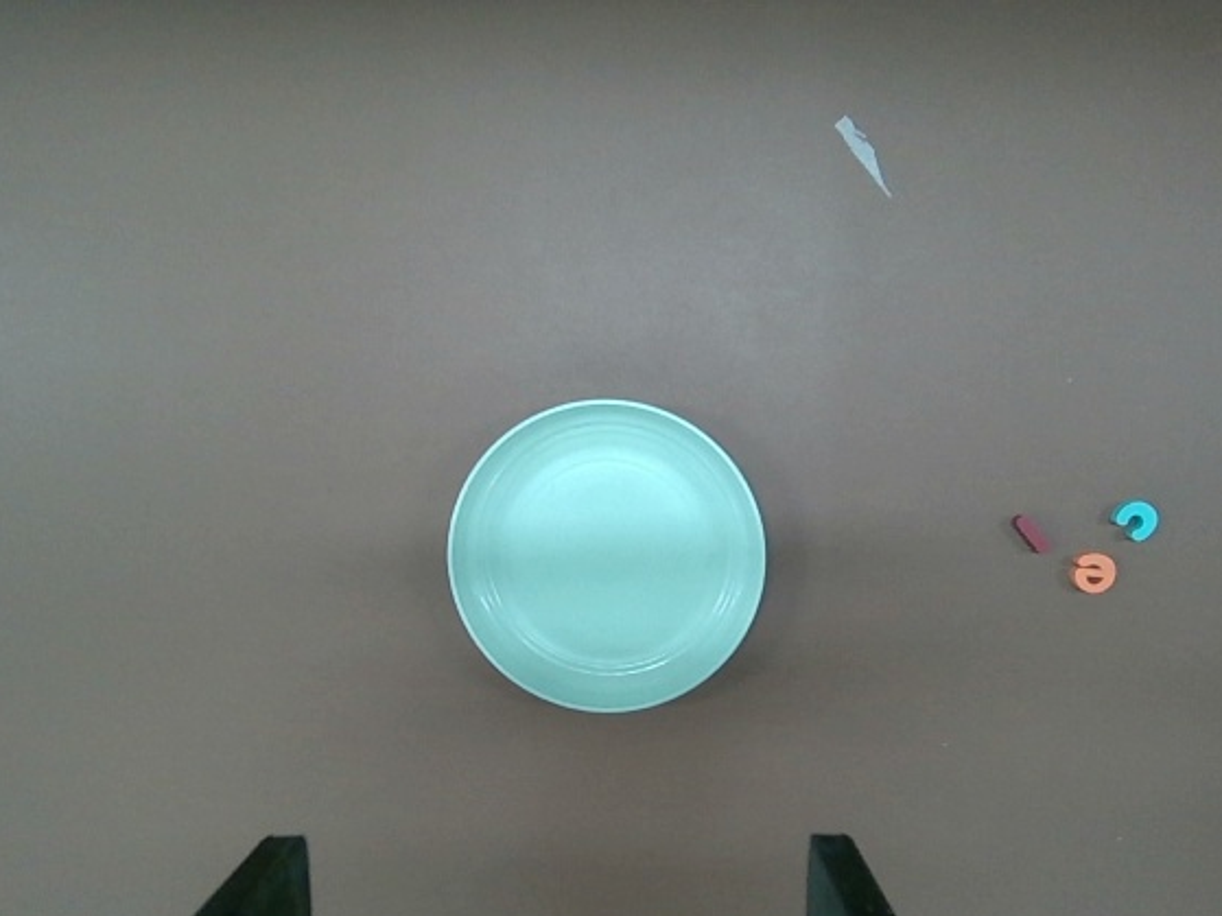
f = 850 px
the green plate near (604, 536) breadth (cm): 19.6
